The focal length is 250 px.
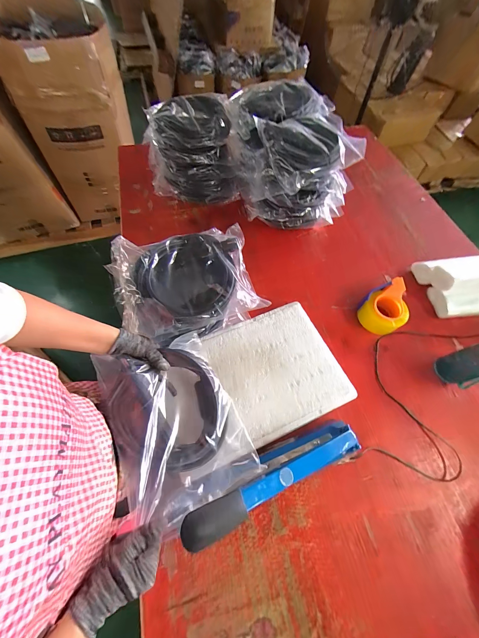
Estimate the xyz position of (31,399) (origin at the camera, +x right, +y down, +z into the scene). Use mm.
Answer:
(-204, 79, 243)

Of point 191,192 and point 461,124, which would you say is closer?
point 191,192

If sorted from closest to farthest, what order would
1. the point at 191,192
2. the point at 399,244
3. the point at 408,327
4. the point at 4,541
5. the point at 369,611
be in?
the point at 4,541 → the point at 369,611 → the point at 408,327 → the point at 191,192 → the point at 399,244

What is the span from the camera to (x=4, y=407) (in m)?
0.215

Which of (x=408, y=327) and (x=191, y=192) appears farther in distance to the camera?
(x=191, y=192)

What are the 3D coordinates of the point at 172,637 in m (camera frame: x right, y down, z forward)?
(-0.115, 0.550, 0.427)

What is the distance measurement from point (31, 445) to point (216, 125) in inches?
33.24

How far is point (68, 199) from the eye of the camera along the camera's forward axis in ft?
4.936

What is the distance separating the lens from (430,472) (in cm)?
55.2

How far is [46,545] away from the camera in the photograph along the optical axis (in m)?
0.226

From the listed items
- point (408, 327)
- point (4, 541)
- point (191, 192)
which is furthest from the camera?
point (191, 192)

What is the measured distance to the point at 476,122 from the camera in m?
1.571

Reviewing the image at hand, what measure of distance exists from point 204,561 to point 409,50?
2387 mm

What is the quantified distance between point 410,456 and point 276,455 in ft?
1.047

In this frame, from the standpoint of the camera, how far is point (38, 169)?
1.353m

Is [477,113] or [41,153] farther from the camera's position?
[477,113]

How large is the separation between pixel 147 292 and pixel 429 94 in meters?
2.198

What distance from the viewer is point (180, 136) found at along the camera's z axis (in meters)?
0.702

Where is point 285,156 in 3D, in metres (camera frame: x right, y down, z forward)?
(0.120, -0.428, 0.649)

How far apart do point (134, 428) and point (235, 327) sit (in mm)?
312

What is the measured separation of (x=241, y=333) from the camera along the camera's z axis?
62.0 centimetres

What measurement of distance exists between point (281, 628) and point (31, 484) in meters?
0.529

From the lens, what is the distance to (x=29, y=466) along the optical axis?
224 mm
